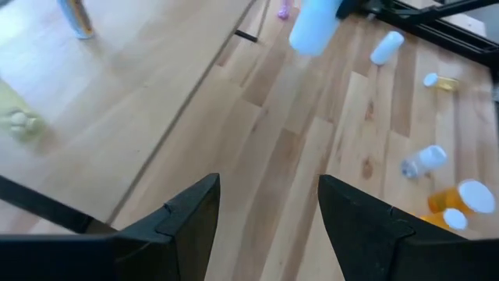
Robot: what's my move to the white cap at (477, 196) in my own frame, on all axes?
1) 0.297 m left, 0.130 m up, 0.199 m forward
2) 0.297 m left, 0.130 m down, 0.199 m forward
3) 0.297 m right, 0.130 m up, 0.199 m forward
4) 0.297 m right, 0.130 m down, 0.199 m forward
4
